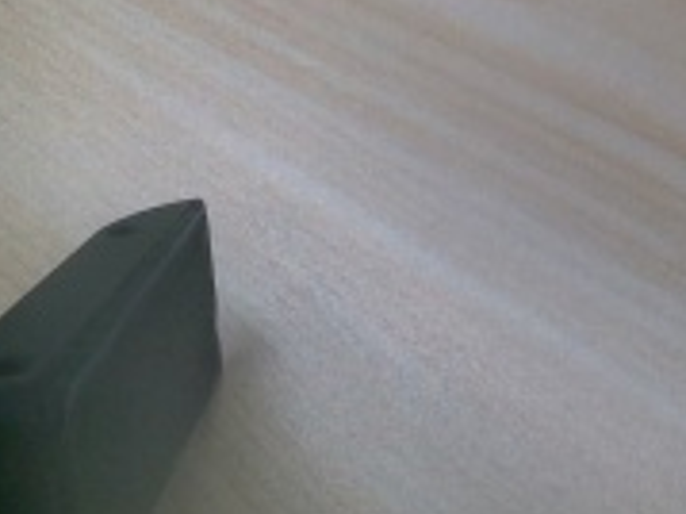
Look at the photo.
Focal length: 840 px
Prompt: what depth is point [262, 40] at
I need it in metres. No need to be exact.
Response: The camera is 0.13 m from point [262, 40].

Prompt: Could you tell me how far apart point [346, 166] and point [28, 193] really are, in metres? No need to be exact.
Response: Estimated: 0.04 m.

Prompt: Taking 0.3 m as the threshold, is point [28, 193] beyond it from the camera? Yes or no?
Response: no

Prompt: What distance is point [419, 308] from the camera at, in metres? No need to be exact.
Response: 0.11 m from the camera.

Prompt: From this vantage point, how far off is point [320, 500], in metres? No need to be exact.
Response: 0.10 m from the camera.

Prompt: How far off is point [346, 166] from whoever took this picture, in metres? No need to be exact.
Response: The camera is 0.12 m from point [346, 166].

